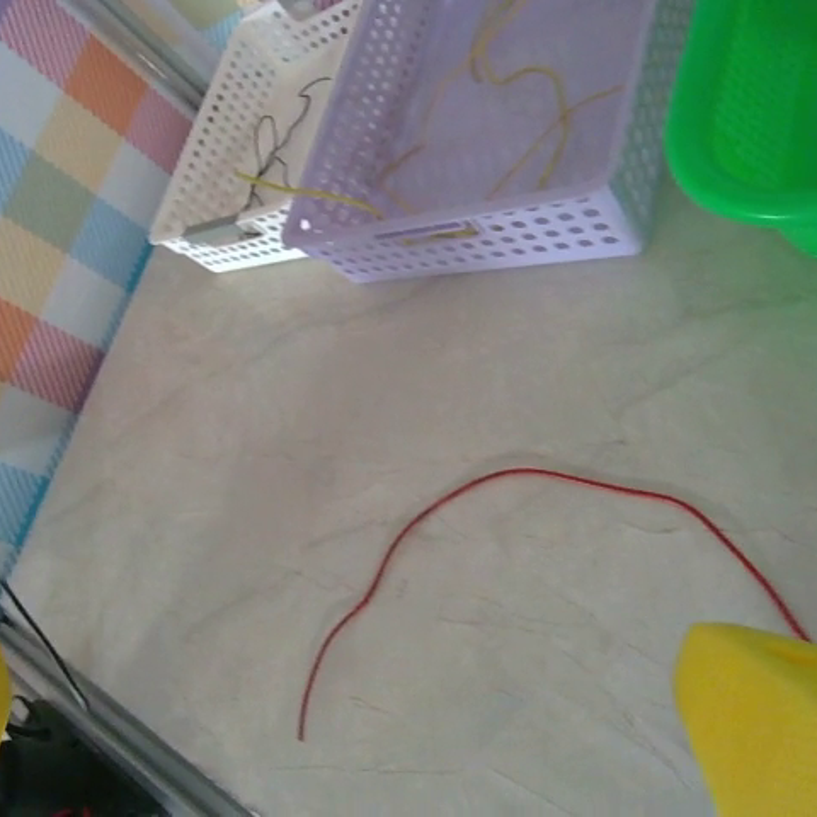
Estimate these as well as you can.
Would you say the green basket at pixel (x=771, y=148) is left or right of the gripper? right
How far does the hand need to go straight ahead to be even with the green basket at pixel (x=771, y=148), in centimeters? 30.1 cm
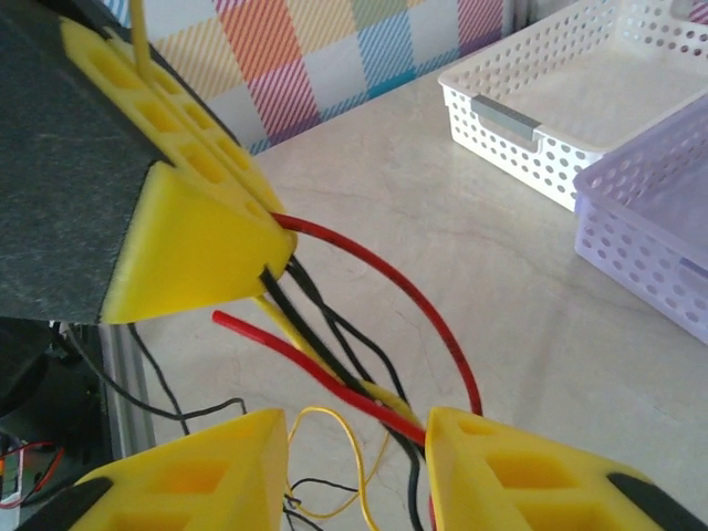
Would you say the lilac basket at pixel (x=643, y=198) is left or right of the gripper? right
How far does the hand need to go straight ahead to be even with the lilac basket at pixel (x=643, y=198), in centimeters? 30.6 cm
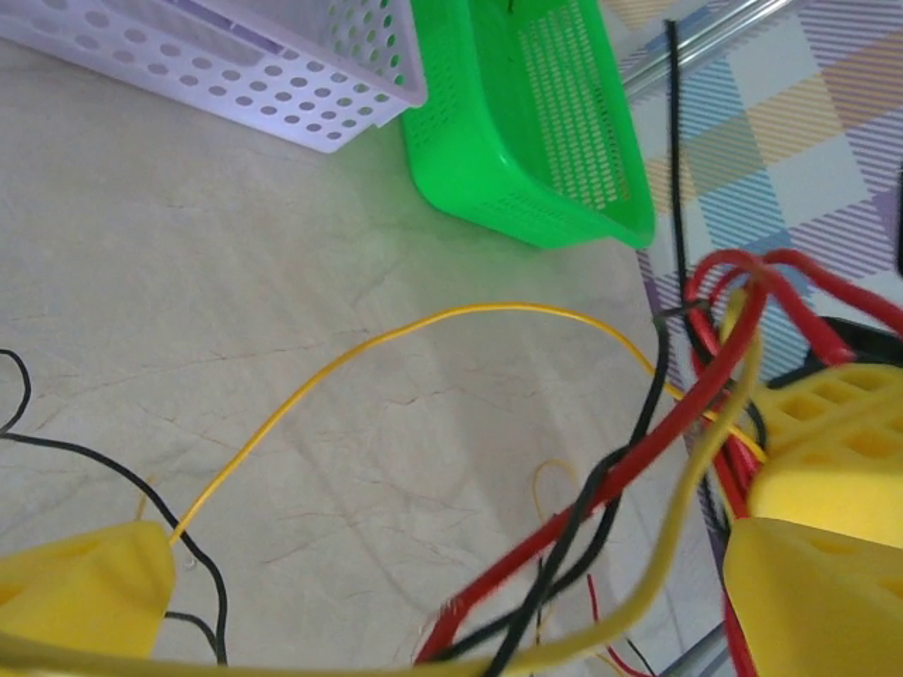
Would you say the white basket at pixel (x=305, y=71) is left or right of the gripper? left
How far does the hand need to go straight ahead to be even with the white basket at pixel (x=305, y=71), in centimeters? 23.9 cm
